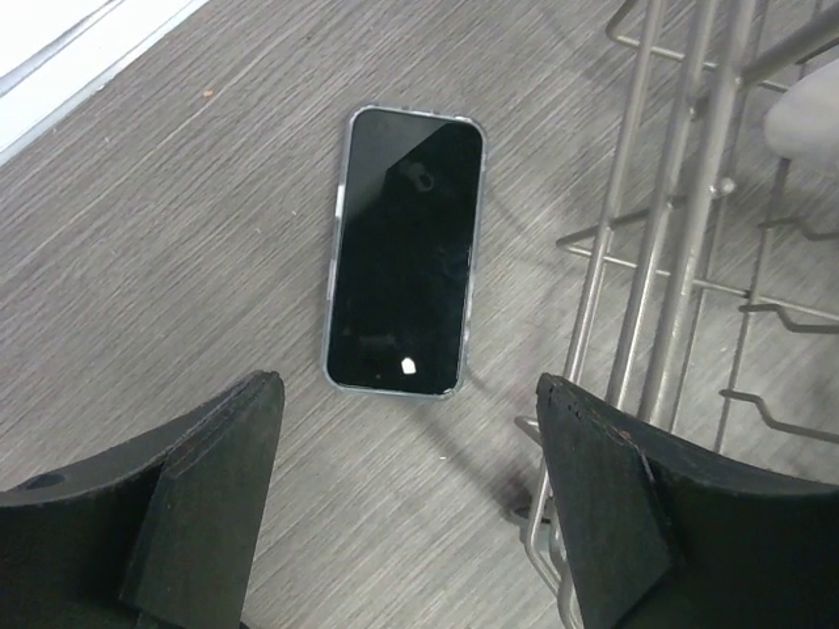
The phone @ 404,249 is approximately 74 mm in width.
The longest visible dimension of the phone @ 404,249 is 148 mm.
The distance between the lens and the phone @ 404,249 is 270 mm.
